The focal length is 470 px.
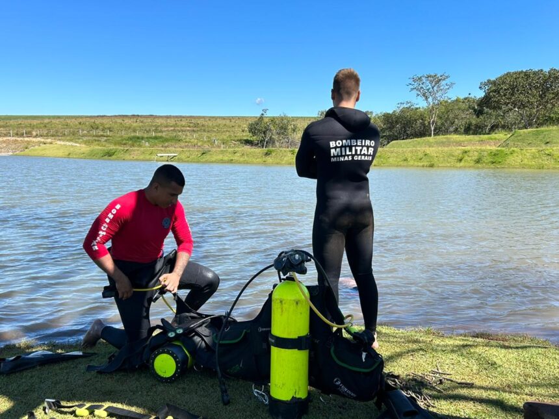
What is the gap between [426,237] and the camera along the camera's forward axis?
11039mm

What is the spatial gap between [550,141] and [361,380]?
1854 inches

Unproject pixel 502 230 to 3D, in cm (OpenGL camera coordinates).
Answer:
(552, -53, -1176)

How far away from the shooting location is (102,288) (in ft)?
21.9

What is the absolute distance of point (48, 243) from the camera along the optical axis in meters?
9.38

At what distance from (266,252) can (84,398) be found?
602 cm

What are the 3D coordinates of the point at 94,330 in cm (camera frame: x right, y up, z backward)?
(-170, -112, -436)

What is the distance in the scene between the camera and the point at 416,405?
2.93 metres

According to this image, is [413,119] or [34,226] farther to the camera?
[413,119]

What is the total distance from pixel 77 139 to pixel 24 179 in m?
59.0

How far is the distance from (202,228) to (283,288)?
356 inches

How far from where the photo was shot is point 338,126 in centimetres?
369

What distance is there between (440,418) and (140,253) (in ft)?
8.08

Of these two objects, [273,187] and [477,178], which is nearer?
[273,187]

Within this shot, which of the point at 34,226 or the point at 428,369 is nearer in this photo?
the point at 428,369

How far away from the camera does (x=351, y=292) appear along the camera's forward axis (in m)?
6.71

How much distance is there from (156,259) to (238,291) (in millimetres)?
2782

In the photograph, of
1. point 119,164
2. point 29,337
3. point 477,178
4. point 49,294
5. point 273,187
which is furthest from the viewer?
point 119,164

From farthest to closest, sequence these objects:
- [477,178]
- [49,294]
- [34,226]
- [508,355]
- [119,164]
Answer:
[119,164]
[477,178]
[34,226]
[49,294]
[508,355]

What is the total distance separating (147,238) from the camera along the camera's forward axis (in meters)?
3.76

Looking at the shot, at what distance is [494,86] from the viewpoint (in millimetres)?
61438

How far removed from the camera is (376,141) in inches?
153

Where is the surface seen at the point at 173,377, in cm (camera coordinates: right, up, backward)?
(-77, -121, -342)
